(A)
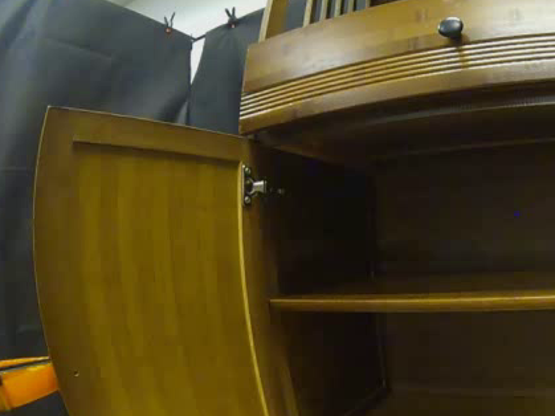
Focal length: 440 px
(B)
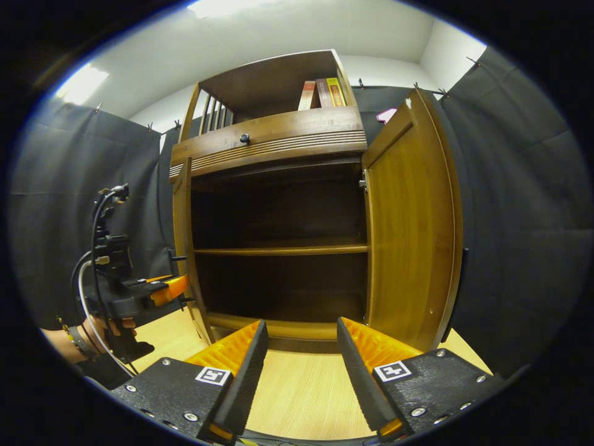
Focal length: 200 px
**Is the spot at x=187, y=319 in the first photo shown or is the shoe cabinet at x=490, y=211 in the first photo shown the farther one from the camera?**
shoe cabinet at x=490, y=211 in the first photo shown

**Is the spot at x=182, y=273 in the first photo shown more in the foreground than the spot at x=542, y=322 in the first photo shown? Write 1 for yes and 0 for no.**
1

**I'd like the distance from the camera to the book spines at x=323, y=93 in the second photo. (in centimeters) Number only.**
60.4

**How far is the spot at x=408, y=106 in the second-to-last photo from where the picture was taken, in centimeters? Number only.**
46.6

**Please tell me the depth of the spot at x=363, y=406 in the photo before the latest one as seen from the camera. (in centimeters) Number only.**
74.8

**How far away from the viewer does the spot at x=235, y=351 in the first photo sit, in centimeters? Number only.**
53.1

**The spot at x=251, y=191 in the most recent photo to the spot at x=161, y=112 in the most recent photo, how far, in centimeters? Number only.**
149.4

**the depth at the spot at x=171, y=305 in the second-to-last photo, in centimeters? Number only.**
47.5

